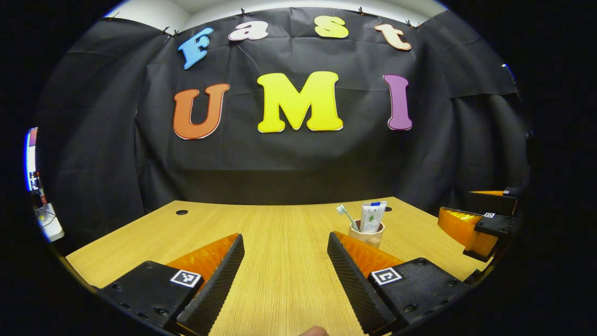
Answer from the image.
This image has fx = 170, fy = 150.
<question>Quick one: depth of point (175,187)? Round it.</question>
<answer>From the lens, point (175,187) is about 57 cm away.</answer>
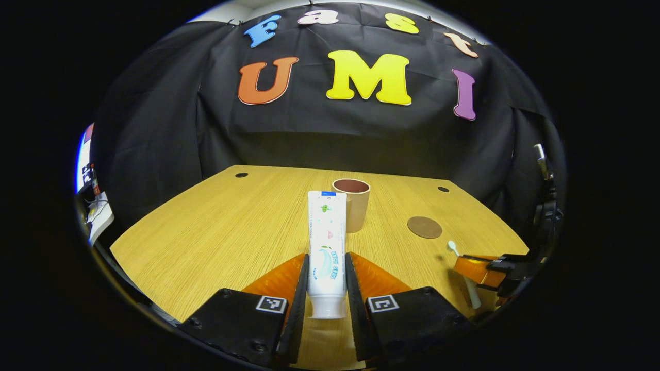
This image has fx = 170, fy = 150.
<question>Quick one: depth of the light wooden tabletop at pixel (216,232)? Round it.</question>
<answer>From the lens, the light wooden tabletop at pixel (216,232) is about 27 cm away.</answer>
